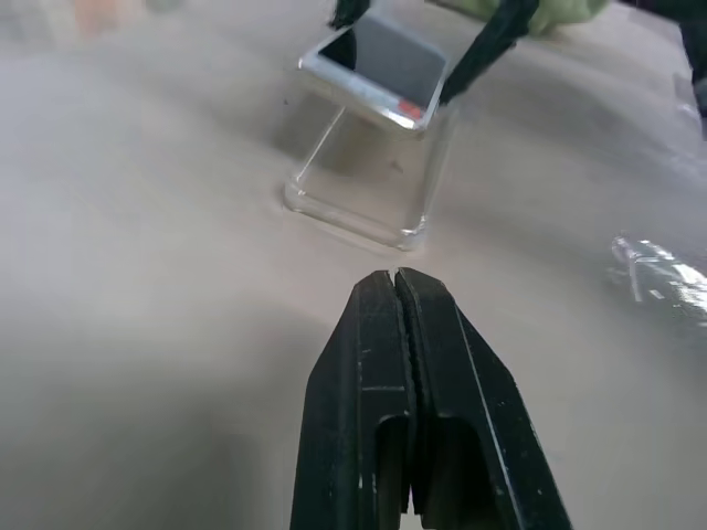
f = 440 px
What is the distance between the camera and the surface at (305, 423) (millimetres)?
61
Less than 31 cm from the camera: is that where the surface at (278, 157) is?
yes
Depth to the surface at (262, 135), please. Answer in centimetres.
19.6
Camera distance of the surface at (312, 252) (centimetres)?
15.8
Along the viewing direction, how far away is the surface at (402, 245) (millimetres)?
171
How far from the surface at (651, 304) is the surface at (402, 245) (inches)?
4.2
